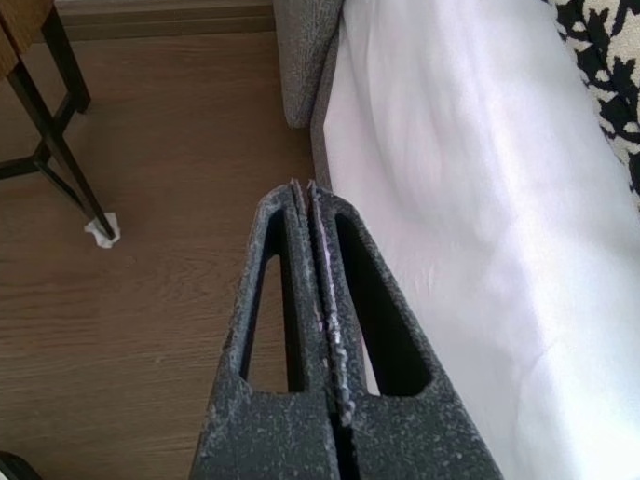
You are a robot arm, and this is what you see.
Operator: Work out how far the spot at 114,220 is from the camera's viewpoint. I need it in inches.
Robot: 31.8 in.
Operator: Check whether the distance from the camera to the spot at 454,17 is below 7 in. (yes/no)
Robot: No.
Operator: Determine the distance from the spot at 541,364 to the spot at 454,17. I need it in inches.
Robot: 5.9 in.
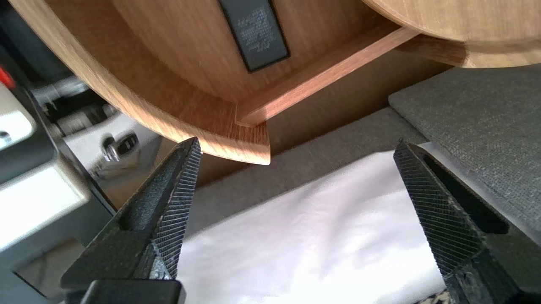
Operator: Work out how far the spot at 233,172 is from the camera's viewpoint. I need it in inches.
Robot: 32.9 in.
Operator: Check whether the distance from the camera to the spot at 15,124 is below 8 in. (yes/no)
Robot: No.
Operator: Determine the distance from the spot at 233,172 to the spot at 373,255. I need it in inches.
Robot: 20.7 in.
